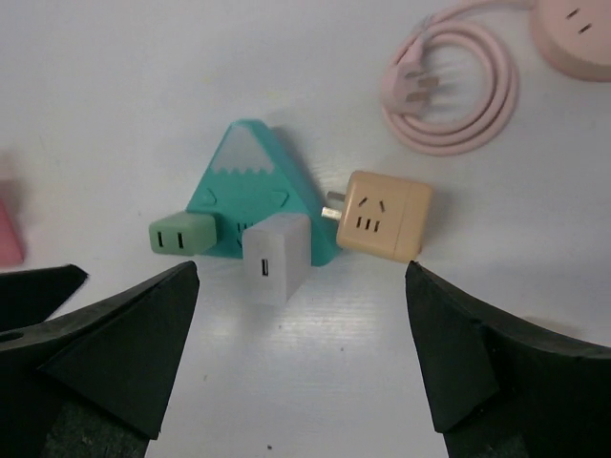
Query: Fingertips to the teal triangular plastic power strip: how far? Reply in plain English.
Result: The gap is 16.8 cm.
Query: In which direction and by how much should the end effector translate sideways to align with the white adapter block at (277, 245)? Reply in plain English.
Result: Just about 1.9 cm left.
Query: Which side of the fingers is the small pale green square plug on, and how far over? Reply in plain English.
Result: 9.0 cm left.
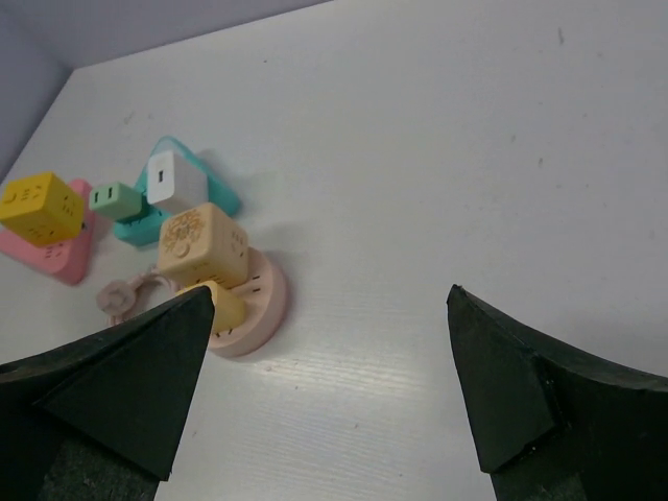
Query: Fingertips to the cream dragon-printed cube socket at (203, 245): how far? Reply in plain English.
Result: The gap is 20.7 cm.
Query: In which direction and by how much should the end effector translate sideways to align with the yellow plug at (43, 209)? Reply in plain English.
Result: Just about 32.9 cm left.
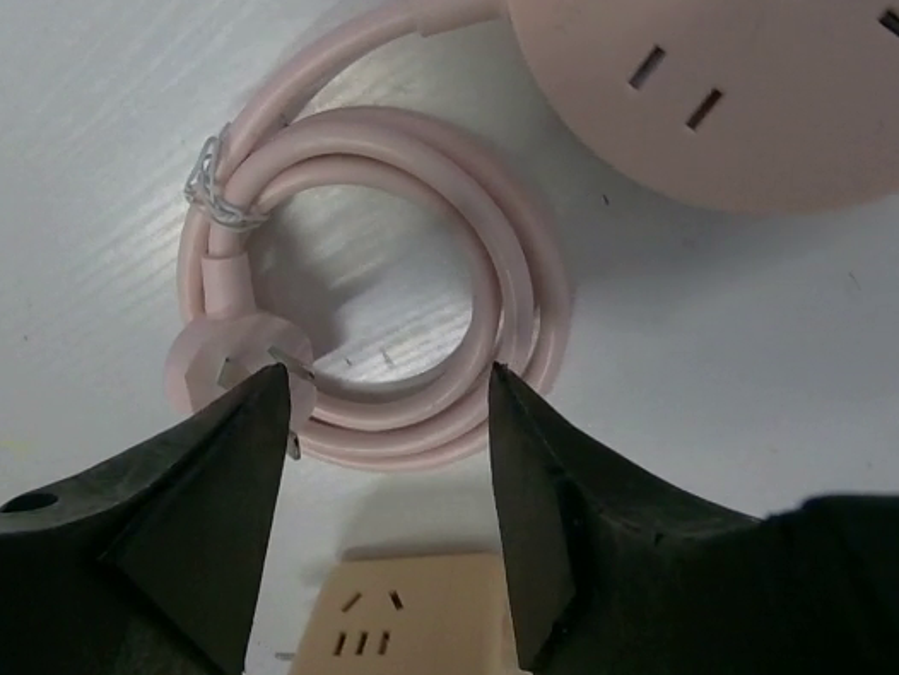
Query: Fingertips to the beige cube socket adapter at (409, 636): how far? Reply in plain English.
Result: The gap is 7.6 cm.
